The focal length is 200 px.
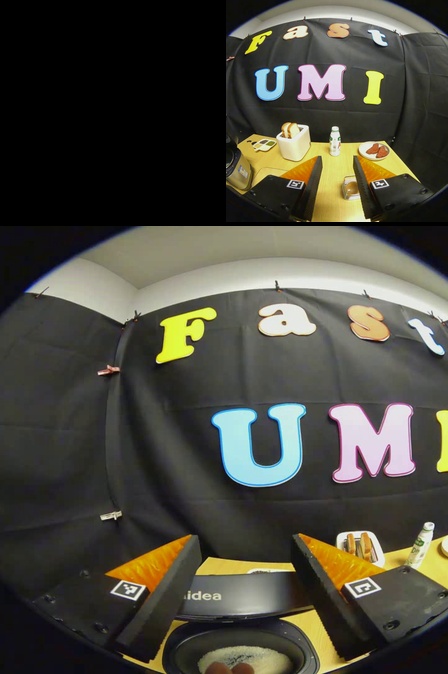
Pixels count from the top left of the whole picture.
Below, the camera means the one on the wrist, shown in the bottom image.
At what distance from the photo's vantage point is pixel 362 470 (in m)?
0.57

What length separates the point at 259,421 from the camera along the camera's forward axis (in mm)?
668

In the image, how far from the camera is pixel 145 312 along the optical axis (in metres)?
0.82

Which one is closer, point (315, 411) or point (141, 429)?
point (315, 411)

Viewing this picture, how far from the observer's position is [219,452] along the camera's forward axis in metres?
0.70

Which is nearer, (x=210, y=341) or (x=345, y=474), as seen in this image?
(x=345, y=474)

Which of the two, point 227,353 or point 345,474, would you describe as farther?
point 227,353

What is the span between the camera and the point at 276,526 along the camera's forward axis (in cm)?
64.1

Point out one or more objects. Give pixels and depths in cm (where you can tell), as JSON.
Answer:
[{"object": "toaster", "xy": [361, 544], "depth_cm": 38.2}, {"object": "bottle", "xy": [420, 537]}, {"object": "lid", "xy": [243, 594]}, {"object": "cooker", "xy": [243, 655]}]

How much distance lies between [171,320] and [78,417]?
0.67m

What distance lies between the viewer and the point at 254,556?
657 millimetres

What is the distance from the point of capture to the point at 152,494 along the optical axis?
0.76 metres

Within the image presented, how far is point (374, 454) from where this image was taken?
55.3 cm

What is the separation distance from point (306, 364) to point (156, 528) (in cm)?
95.6

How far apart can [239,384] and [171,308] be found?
0.69m

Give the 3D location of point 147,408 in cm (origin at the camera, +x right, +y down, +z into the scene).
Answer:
(-32.2, -19.9, 77.7)

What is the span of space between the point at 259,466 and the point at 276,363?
43.5 centimetres

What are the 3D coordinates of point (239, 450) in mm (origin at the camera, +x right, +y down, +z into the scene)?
(52, 1, 679)
